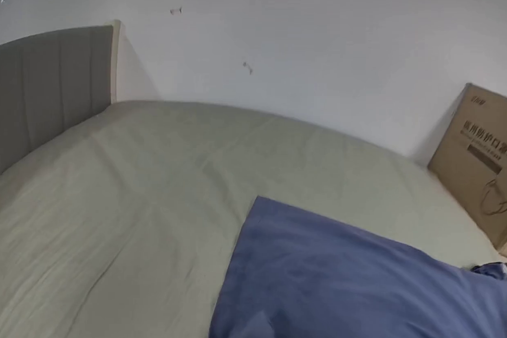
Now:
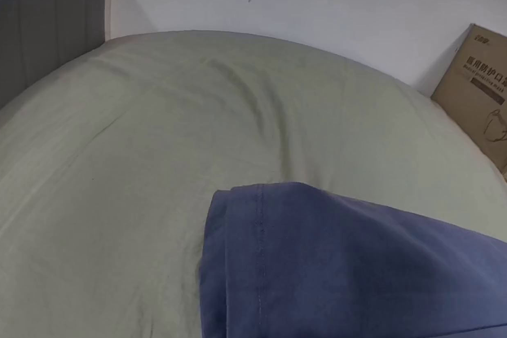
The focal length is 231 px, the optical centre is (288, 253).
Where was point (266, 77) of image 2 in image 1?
[262, 193]
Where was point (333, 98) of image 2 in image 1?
[328, 216]
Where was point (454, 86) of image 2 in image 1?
[451, 152]
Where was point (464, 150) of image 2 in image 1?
[459, 240]
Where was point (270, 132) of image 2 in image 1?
[262, 294]
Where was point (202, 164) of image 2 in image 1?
out of view
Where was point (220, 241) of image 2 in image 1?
out of view
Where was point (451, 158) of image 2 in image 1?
[446, 263]
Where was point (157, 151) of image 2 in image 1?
[156, 323]
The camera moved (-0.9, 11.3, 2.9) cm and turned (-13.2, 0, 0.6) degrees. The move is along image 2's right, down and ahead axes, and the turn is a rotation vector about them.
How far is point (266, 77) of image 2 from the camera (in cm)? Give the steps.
Same point in image 1: (262, 193)
Lens distortion: too large to triangulate
Depth ≈ 31.8 cm
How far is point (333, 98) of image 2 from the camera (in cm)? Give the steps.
Same point in image 1: (328, 216)
Lens distortion: too large to triangulate
Depth ≈ 33.0 cm
